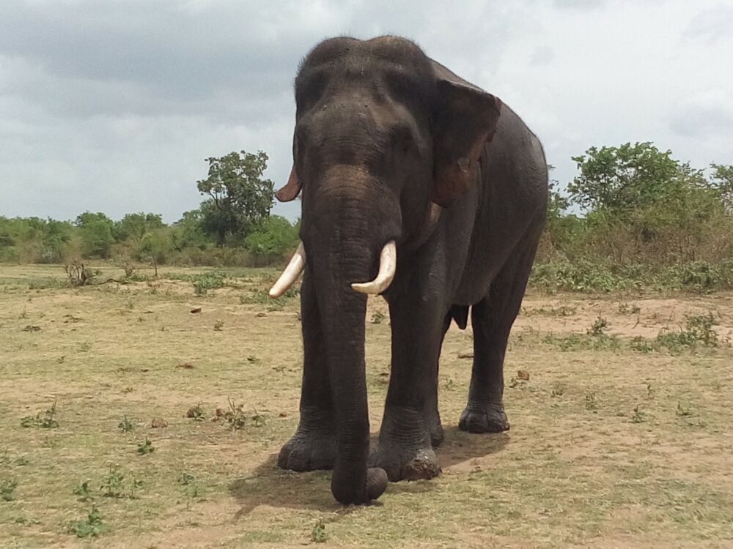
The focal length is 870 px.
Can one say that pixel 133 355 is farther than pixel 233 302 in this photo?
No

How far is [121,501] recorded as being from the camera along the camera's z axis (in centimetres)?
412

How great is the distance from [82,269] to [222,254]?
727 inches

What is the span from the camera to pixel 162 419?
6.19 metres

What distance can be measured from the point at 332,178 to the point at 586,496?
2.01 metres

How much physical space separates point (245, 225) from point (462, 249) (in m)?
35.9

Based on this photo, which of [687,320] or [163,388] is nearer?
[163,388]

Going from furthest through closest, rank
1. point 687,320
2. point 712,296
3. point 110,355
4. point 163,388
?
point 712,296 → point 687,320 → point 110,355 → point 163,388

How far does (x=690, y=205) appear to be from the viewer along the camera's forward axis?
830 inches

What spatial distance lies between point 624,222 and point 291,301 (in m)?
11.0

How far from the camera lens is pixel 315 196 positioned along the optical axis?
4086 millimetres

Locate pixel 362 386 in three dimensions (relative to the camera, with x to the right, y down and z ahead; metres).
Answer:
(-0.02, 0.51, 3.92)

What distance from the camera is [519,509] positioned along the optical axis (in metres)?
4.07

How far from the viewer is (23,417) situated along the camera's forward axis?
6.12m

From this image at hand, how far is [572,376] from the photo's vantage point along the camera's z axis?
8188 mm

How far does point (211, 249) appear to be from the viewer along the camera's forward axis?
38844 millimetres

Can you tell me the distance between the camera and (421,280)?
470 cm

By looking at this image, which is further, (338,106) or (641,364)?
(641,364)

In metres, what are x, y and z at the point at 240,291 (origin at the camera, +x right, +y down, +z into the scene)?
(-2.65, 0.36, 18.22)

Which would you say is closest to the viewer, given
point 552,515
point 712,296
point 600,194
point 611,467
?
point 552,515

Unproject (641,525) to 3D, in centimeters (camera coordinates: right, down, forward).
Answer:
(122, 112, 386)

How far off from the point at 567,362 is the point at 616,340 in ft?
5.34

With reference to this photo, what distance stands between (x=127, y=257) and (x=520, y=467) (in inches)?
1323
